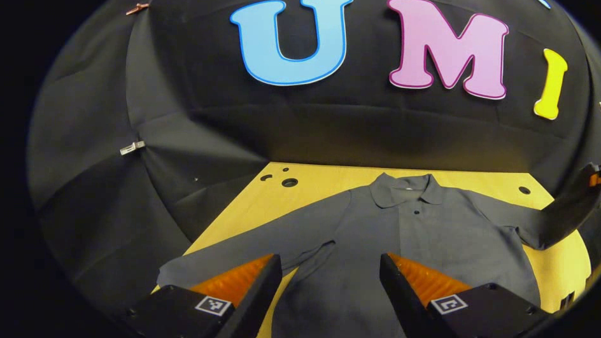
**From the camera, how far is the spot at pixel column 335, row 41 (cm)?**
approximately 41.4 cm

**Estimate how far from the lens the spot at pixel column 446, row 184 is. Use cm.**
approximately 51.5 cm

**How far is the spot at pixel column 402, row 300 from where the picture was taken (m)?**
approximately 0.085 m

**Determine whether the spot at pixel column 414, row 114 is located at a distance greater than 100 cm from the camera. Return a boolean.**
false

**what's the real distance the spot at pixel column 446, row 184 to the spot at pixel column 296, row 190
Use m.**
approximately 0.475 m

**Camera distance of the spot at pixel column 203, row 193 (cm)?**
approximately 76.4 cm

